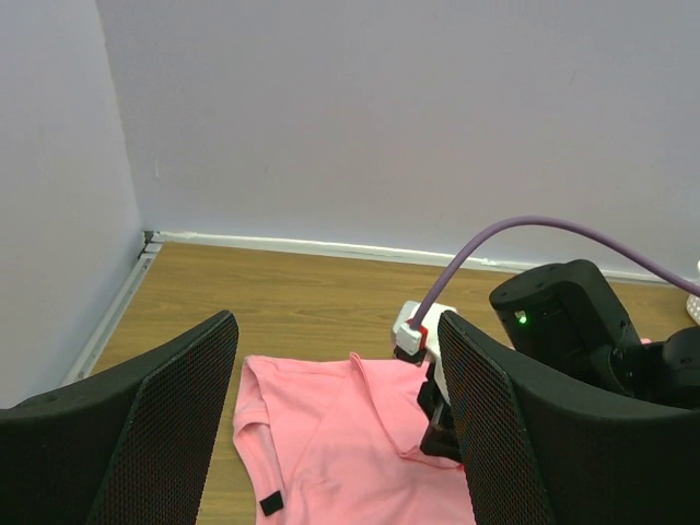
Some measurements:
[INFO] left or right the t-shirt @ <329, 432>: left
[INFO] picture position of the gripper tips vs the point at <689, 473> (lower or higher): higher
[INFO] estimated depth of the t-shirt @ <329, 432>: 468 mm
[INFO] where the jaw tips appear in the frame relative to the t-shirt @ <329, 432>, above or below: above
